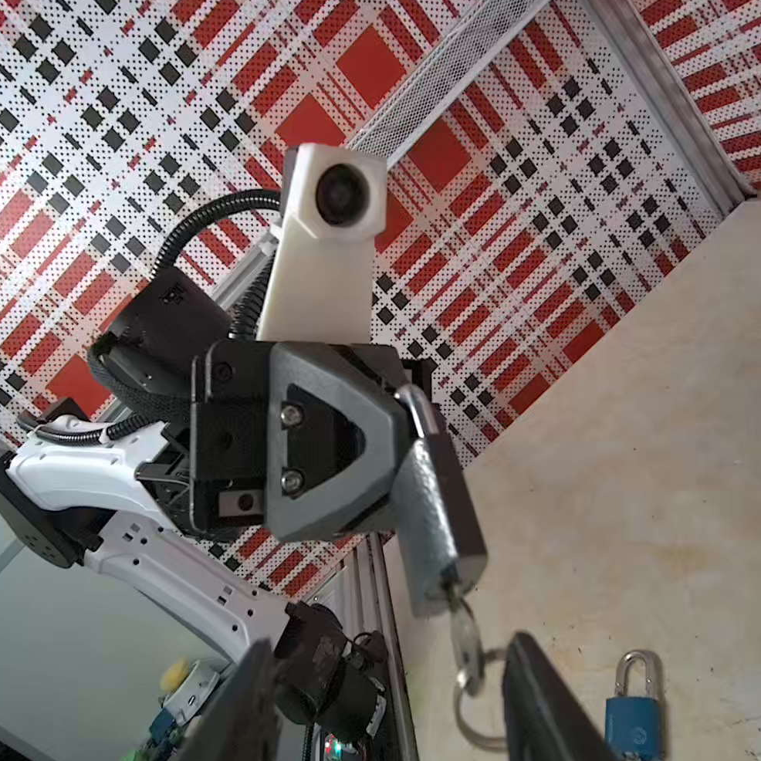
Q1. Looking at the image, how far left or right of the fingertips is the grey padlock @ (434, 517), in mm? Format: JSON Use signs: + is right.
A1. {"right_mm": 12}

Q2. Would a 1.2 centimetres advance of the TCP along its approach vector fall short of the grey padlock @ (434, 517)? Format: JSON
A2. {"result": true}

